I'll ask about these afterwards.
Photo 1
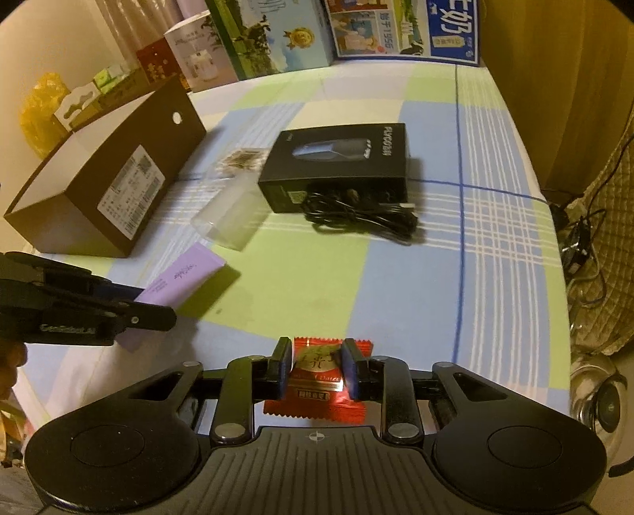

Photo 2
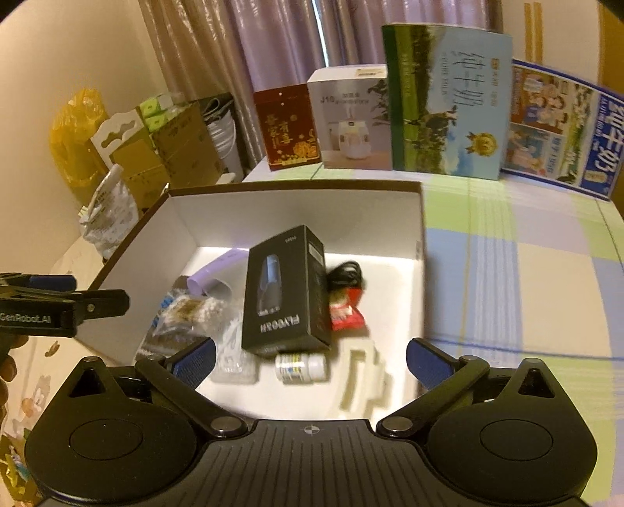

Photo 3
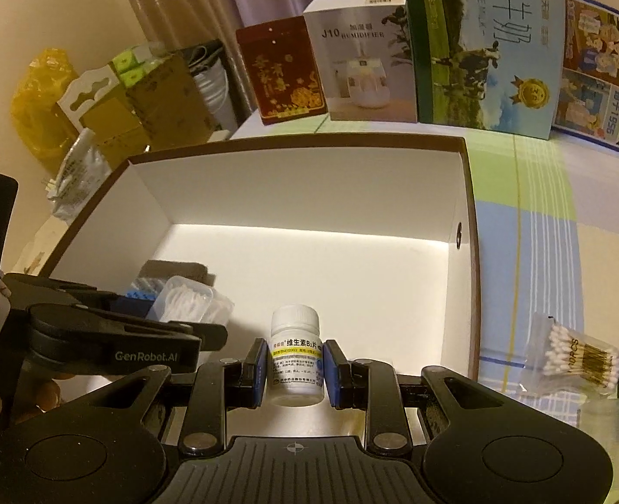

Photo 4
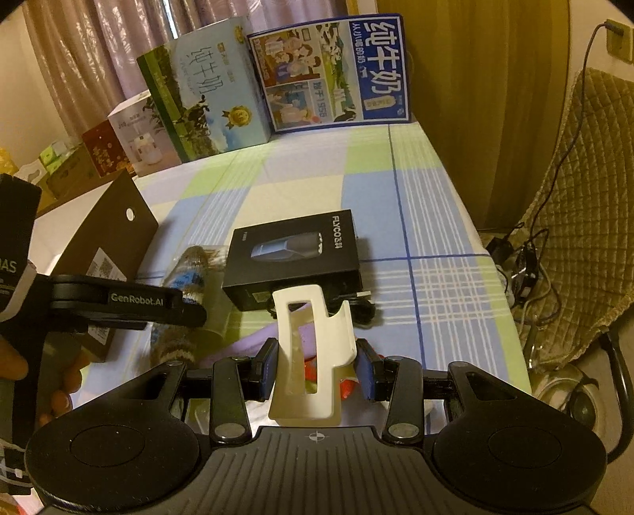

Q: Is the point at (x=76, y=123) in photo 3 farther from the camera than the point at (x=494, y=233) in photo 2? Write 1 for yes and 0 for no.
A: 1
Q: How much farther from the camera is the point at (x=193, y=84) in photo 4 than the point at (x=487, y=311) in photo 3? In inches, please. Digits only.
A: 7.5
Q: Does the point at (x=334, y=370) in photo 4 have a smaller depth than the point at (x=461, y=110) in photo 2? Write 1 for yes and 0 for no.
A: 1
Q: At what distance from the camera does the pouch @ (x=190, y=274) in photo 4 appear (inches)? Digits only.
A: 10.0
